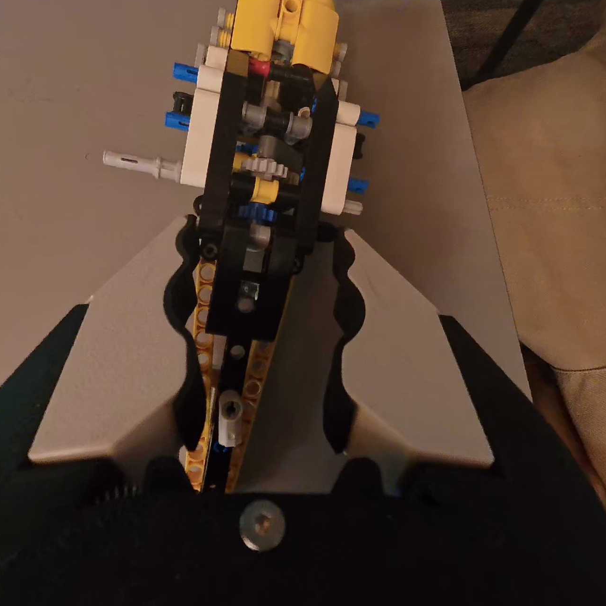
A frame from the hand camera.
What's the distance to the point at column 408, row 141 from the camera position? Measure in centimetres.
18.9

Please compute the straight-line distance between the point at column 355, row 43 and the lego model near column 267, row 126. Measure in centimetres.
11.6

Find out if the grey counter near column 12, row 106 is farther than 40 cm from the camera
Return a boolean.
False

Tell me which of the lego model near column 267, row 126 and the point at column 355, row 43 is more distant from the lens.
point at column 355, row 43

Which of the point at column 311, row 40 and the point at column 57, row 136 is at the front, depth-wise?
point at column 311, row 40

Looking at this photo, what's the depth of the point at column 133, row 93? Measure in centimetres.
18.7

Find the distance between the point at column 449, row 79 and the camera. Measure in centimetres.
19.5

